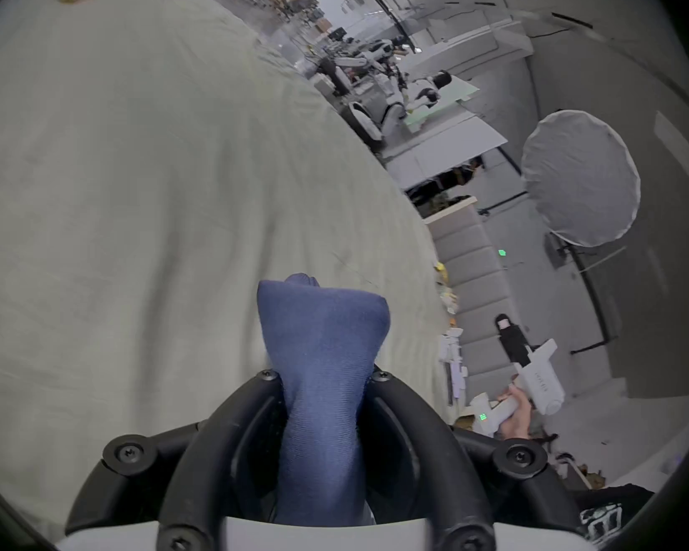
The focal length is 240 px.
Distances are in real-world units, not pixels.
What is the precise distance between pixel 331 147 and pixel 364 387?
0.609 meters

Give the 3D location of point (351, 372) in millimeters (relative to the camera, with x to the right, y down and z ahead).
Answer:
(3, 40, 93)

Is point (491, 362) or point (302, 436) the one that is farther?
point (491, 362)

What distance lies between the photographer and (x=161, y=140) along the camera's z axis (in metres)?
0.166

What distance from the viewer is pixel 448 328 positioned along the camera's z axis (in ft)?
3.231

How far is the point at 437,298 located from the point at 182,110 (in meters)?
1.020

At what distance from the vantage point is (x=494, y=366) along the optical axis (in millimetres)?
981

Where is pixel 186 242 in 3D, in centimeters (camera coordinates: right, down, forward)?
(-13.5, -2.6, 17.3)

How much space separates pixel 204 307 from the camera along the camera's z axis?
0.173 m

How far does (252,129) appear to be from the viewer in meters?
0.301

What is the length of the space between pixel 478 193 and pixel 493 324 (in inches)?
290.13

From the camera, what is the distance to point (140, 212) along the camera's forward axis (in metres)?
0.140

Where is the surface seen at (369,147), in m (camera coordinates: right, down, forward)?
(0.325, -1.555, 2.600)

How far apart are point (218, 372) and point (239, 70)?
520mm

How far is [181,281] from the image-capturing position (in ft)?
0.527

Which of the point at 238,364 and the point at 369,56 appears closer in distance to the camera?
the point at 238,364

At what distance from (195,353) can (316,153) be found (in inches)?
17.85

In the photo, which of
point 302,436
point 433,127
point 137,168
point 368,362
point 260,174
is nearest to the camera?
point 302,436

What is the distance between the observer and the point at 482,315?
42.86 inches

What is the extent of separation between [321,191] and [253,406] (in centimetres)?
40.2

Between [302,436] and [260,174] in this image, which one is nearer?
[302,436]

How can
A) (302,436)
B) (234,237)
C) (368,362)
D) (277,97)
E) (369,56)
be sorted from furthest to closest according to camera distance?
(369,56) → (277,97) → (234,237) → (368,362) → (302,436)

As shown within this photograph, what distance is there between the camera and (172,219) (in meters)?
0.166
